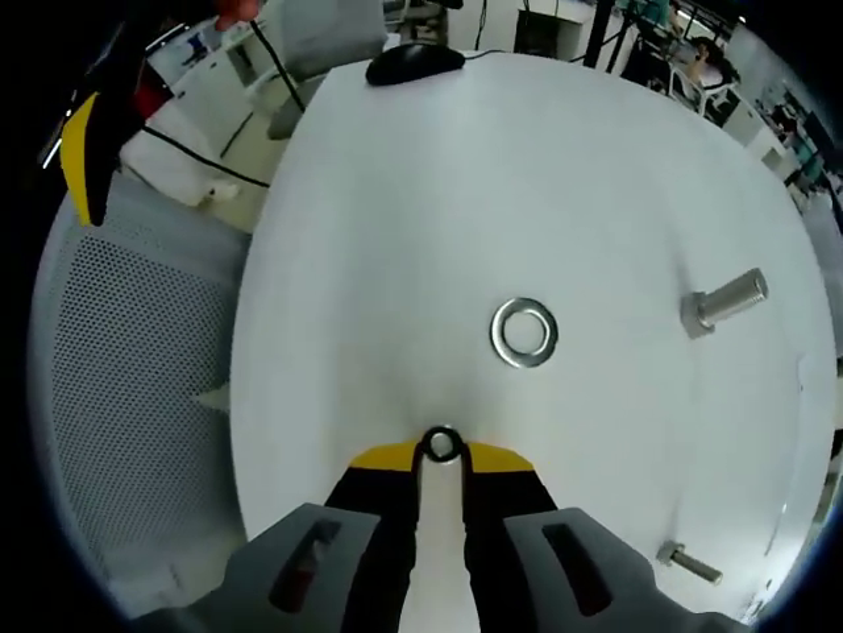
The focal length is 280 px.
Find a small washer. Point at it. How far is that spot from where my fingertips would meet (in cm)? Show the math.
Where the fingertips would meet: at (440, 450), depth ≈ 12.5 cm
Small washer: at (516, 306), depth ≈ 13.4 cm
Ahead = object depth - fingertip depth = 13.4 - 12.5 = 0.9 cm
Right of the fingertips ≈ 3.8 cm
Down from the fingertips ≈ -7.0 cm
Total distance = √(ahead² + right² + down²) = √(0.9² + 3.8² + (-7.0)²) = 8.0 cm
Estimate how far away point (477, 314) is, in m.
0.135
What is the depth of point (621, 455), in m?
0.110
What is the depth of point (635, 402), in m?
0.116
